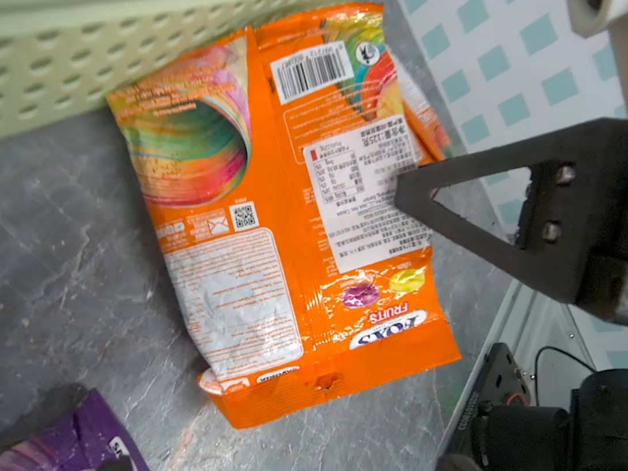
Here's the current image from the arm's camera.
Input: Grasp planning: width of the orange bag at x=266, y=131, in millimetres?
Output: 114 millimetres
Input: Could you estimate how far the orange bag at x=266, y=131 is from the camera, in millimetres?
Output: 184 millimetres
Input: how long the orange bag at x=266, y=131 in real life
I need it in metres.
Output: 0.172 metres
